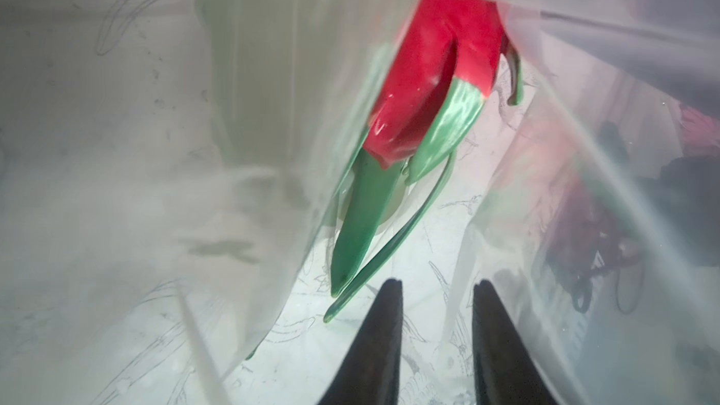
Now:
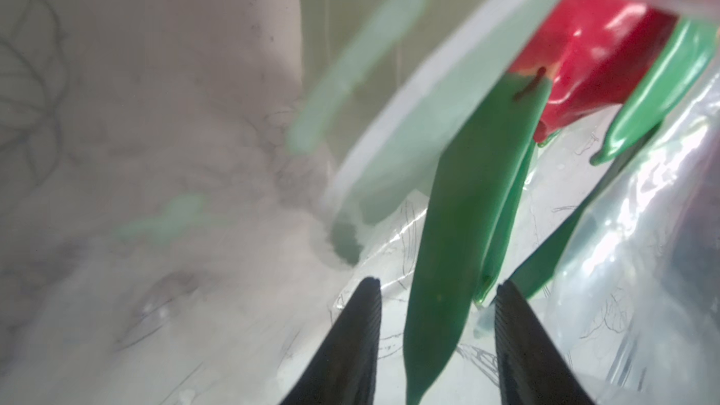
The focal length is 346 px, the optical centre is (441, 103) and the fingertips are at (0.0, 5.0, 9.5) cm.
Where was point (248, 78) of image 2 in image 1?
[155, 141]
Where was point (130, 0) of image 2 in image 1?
[52, 95]
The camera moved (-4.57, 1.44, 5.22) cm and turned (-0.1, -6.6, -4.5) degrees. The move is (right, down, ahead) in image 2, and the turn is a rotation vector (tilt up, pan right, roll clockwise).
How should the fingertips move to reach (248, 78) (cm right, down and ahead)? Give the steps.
In image 1: (155, 141)
Lens distortion: small, but non-square pixels can throw off triangulation
Estimated depth ≈ 12.2 cm
Right of the camera = (x - centre x) × depth / focal length = (248 - 441) × 12.2 / 346 = -6.8 cm
Down from the camera = (y - centre y) × depth / focal length = (78 - 103) × 12.2 / 346 = -0.9 cm
From the fingertips = (right, down, depth) - fingertips = (-6.8, -0.9, 12.2) - (0.0, 5.0, 9.5) = (-6.8, -5.9, 2.7) cm
Between the fingers? no
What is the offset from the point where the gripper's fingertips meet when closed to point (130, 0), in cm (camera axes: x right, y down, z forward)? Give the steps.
In image 1: (52, 95)
Lens distortion: small, but non-square pixels can throw off triangulation
Estimated depth ≈ 10.5 cm
Right of the camera ≈ -9.4 cm
Down from the camera ≈ -2.9 cm
From the fingertips = (right, down, depth) - fingertips = (-9.4, -2.9, 10.5) - (0.0, 5.0, 9.5) = (-9.4, -7.9, 1.0) cm
Between the fingers? no
